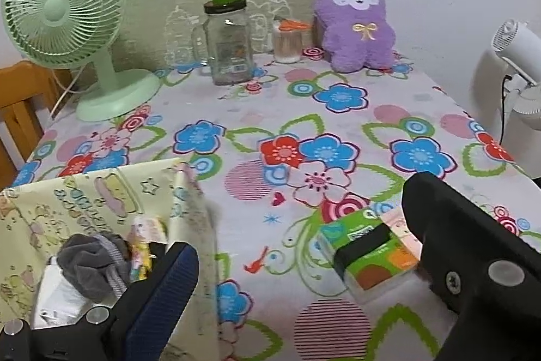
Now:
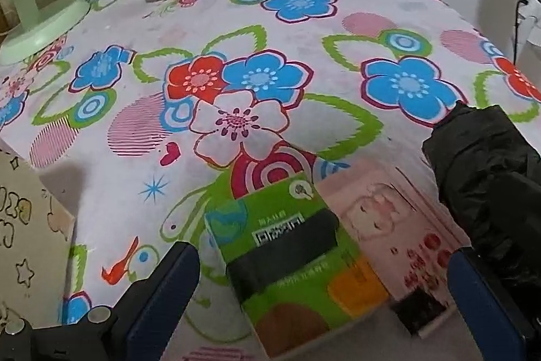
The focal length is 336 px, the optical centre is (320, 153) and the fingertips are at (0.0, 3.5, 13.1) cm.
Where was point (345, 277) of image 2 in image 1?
[396, 252]
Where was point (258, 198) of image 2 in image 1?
[347, 219]
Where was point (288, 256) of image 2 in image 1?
[368, 244]
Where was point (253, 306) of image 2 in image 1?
[352, 267]
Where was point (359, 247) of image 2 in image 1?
[401, 240]
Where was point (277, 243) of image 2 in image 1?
[361, 239]
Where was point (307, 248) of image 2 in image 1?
[376, 241]
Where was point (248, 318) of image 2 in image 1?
[351, 274]
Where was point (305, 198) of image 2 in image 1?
[372, 218]
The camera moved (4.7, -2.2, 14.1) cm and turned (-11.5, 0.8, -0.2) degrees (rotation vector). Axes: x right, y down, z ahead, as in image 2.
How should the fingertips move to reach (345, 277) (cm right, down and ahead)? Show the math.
In image 1: (396, 252)
Lens distortion: small
With the camera's turn undone = (396, 252) rotated by (11.5, -0.8, 0.2) degrees = (388, 182)
Disparity in y = 182 - 277 = -95 px
Pixels from centre = 182 - 153 = 29 px
Depth = (focal length * move down - pixels from centre * move ahead) / disparity = (336 * (-2.2) - 29 * 14.1) / (-95) = (-739.2 - 408.9) / (-95) = -1148.1 / (-95) = 12.1 cm
Right of the camera ~ 0.9 cm
Down from the camera ~ 4.7 cm
Offset = (right, down, depth) - fingertips = (0.9, 4.7, 12.1) - (0.0, 3.5, 13.1) = (0.9, 1.2, -1.0) cm
Would the fingertips close on that exact spot? yes
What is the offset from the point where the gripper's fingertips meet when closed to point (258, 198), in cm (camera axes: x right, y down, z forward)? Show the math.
In image 1: (347, 219)
Lens distortion: small
With the camera's turn undone = (347, 219) rotated by (11.5, -0.8, 0.2) degrees = (342, 151)
Disparity in x = 342 - 258 = 84 px
Pixels from centre = 342 - 320 = 22 px
Depth = (focal length * move right - pixels from centre * move ahead) / disparity = (336 * 4.7 - 22 * 14.1) / 84 = (1579.2 - 310.2) / 84 = 1269 / 84 = 15.1 cm
Right of the camera = (x - centre x) * depth / focal length = (258 - 320) * 15.1 / 336 = -2.8 cm
Down from the camera = (y - centre y) * depth / focal length = (198 - 153) * 15.1 / 336 = 2.0 cm
Offset = (right, down, depth) - fingertips = (-2.8, 2.0, 15.1) - (0.0, 3.5, 13.1) = (-2.8, -1.5, 2.0) cm
Would the fingertips close on that exact spot? no
